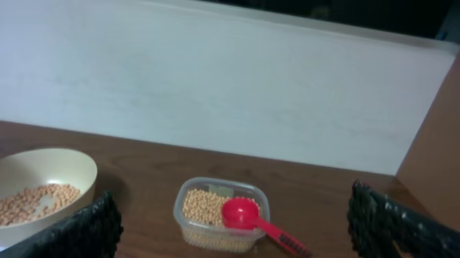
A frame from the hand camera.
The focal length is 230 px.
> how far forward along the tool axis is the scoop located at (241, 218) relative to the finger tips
9.0 in
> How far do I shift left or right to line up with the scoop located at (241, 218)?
0.9 in right
